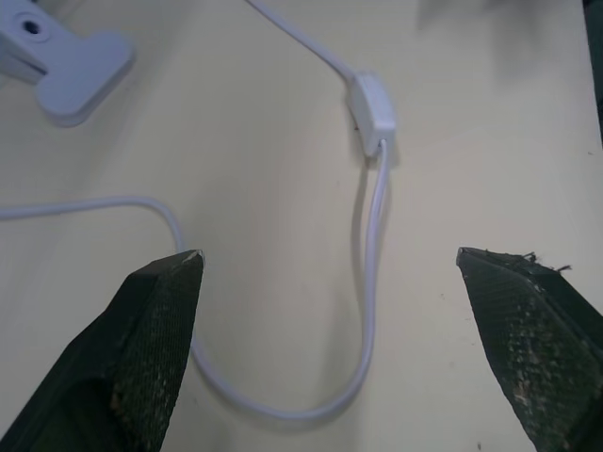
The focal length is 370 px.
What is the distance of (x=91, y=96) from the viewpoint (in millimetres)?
230

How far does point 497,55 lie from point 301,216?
22.3cm

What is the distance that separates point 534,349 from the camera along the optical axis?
2.80 inches

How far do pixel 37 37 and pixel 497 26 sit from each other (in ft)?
1.134

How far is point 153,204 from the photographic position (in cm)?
20.8

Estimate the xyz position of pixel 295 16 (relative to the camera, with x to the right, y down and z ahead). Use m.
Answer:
(-0.005, -0.170, 0.295)

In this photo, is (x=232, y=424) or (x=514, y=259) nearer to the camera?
(x=514, y=259)

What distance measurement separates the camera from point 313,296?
19.3cm

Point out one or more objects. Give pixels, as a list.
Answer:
- cord (372, 216)

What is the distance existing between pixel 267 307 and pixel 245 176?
0.081m

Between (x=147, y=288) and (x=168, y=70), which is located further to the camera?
(x=168, y=70)

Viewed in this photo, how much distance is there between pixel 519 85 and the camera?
0.283m

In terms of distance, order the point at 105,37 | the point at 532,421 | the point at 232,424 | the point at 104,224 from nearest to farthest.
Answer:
the point at 532,421 → the point at 232,424 → the point at 104,224 → the point at 105,37

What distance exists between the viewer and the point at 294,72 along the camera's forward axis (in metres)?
0.267

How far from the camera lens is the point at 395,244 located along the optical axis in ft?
0.689

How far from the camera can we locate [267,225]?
20.9 cm

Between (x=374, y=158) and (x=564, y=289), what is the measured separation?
175mm

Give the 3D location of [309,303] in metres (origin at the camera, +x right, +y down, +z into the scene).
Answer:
(0.004, 0.039, 0.191)
